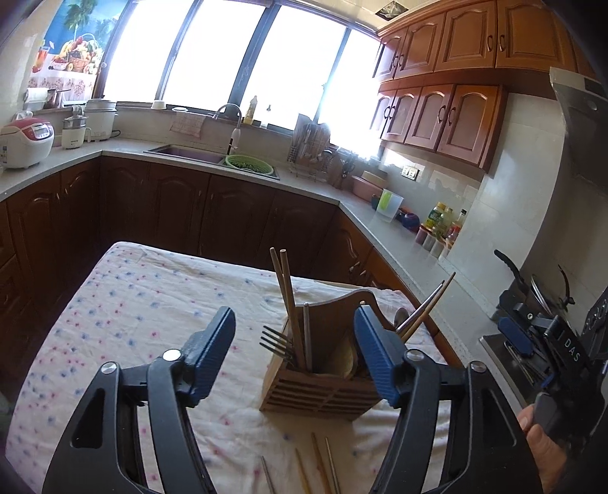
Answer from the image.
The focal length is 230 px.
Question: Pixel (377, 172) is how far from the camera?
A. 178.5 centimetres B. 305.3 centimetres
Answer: A

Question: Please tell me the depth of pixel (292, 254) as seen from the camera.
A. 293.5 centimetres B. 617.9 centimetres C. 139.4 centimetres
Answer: C

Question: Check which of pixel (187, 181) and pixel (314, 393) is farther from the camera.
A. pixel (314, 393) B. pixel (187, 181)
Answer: B

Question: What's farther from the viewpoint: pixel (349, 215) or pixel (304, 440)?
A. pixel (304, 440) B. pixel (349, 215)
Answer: B

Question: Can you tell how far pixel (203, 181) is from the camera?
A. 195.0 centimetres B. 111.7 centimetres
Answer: B

